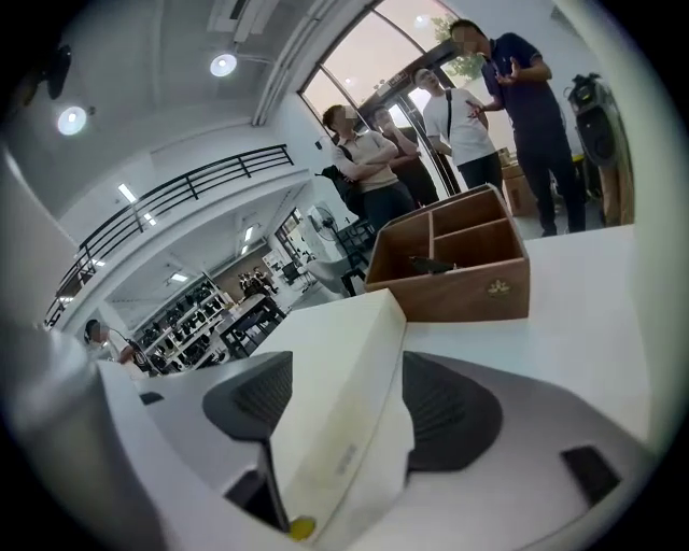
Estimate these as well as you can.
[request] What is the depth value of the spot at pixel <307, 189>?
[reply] 422.8 centimetres
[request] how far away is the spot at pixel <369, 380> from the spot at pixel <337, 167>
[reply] 133.0 centimetres
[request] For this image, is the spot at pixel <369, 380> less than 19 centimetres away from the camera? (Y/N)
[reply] Y
